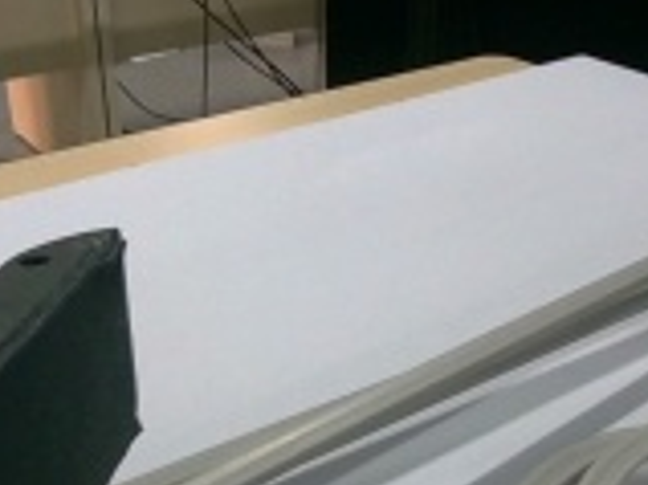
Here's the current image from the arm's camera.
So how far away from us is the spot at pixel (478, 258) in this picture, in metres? 0.428m.
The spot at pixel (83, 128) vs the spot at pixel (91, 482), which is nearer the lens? The spot at pixel (91, 482).
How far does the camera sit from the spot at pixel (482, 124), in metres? 0.586m.
